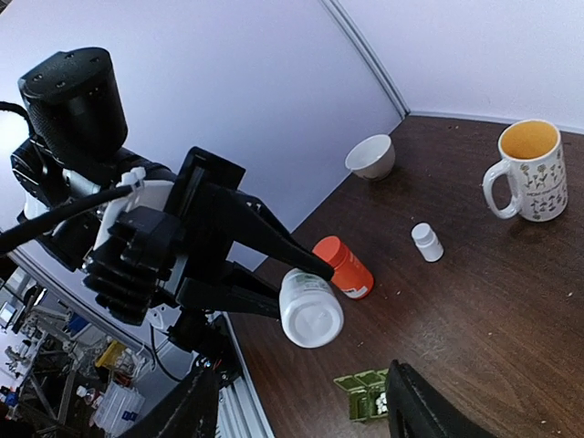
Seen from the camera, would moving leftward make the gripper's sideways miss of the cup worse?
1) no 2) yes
2
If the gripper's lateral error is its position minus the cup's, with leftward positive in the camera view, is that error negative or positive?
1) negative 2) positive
2
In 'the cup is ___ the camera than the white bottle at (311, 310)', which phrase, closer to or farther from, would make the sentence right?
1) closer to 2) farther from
2
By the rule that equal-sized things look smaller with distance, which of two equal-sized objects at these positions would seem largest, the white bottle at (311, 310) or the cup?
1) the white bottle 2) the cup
1
